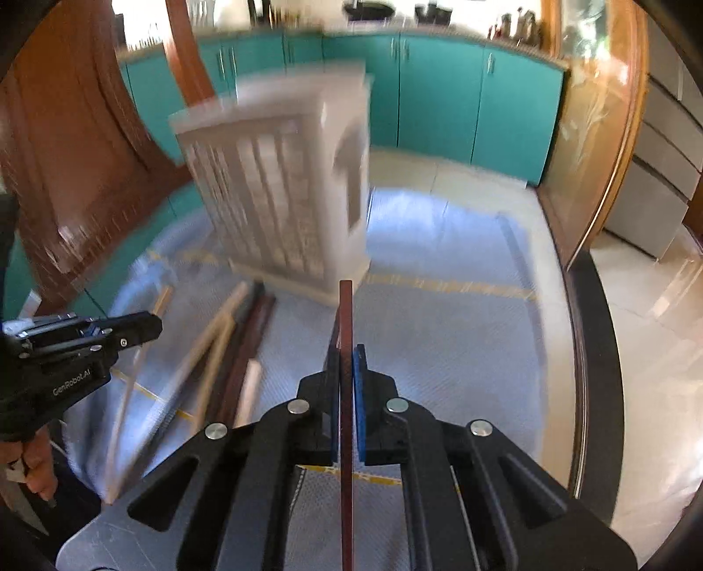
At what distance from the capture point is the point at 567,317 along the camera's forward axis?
0.654 metres

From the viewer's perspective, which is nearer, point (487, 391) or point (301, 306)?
point (487, 391)

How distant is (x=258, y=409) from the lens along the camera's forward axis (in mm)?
173

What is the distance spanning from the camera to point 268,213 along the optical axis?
187 mm

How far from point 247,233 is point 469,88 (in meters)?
1.339

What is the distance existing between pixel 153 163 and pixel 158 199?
47mm

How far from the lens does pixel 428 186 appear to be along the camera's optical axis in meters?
1.163

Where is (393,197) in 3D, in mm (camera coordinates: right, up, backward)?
(53, 103, -310)

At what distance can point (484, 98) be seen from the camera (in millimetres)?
956

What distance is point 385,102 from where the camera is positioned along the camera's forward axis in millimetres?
1175

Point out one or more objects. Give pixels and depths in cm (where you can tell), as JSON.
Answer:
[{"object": "tiled floor", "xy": [650, 334]}, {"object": "dark red-brown chopstick", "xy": [346, 316]}, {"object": "white perforated utensil holder", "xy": [281, 193], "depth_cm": 16.7}]

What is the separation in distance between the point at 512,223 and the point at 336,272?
0.228 meters

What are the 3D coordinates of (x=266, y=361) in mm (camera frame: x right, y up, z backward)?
(-64, -62, -199)

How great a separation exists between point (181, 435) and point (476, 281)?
0.272 metres

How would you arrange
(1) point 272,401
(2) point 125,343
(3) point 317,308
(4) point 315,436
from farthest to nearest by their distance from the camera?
(3) point 317,308 → (1) point 272,401 → (2) point 125,343 → (4) point 315,436

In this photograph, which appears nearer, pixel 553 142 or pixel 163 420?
pixel 163 420

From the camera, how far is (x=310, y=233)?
0.186 metres

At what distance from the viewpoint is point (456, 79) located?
0.948 metres
